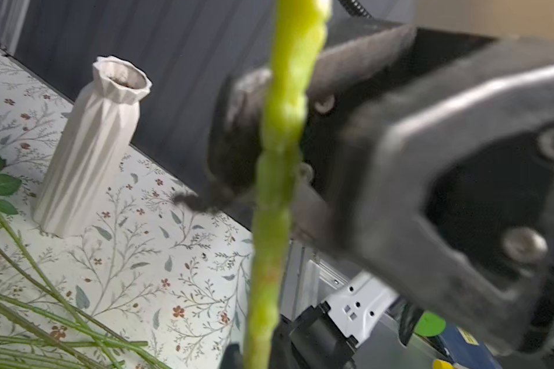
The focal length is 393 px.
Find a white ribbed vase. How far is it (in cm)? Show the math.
Position in the image: (90, 153)
Endpoints: (56, 235), (129, 62)
Size in the image = √((129 - 56)² + (235 - 62)²) = 188 px
True size ≈ 24.9 cm
Depth = focal length · true size / size in the image = 393 · 24.9 / 188 = 52.1 cm
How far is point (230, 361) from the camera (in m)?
0.085
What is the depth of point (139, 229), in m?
0.644
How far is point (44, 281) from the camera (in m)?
0.472
